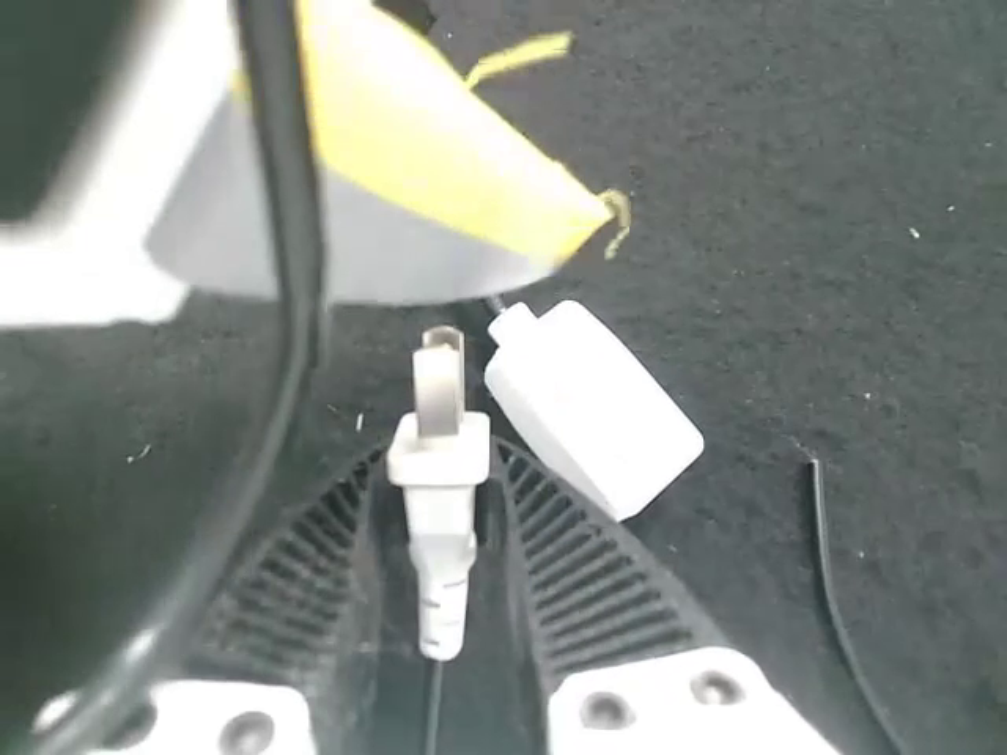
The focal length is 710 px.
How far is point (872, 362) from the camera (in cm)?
20.7
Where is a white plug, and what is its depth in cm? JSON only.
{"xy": [568, 384], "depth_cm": 16.5}
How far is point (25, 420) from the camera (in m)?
0.155
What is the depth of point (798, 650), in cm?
17.3
